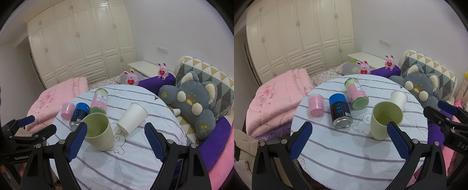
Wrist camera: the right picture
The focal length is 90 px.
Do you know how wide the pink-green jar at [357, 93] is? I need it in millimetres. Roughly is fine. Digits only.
61

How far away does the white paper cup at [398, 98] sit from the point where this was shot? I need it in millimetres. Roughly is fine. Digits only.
279

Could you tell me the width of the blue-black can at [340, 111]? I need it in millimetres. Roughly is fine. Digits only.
62

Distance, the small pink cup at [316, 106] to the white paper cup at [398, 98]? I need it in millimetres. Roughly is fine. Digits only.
290

